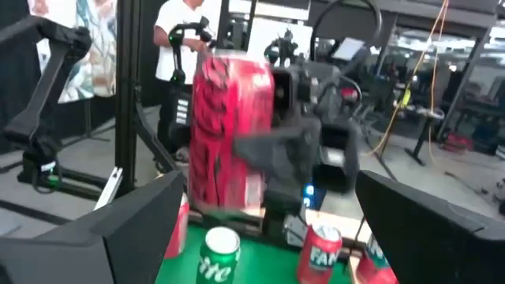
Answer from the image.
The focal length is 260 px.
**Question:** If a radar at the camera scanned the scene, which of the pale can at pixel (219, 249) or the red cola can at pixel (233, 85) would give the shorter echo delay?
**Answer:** the red cola can

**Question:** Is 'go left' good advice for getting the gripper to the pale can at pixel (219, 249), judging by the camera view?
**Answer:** yes

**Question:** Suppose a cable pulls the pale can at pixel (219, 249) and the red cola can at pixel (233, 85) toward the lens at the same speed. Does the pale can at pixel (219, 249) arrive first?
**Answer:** no

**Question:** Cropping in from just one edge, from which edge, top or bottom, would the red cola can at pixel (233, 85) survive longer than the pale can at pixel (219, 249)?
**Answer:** bottom

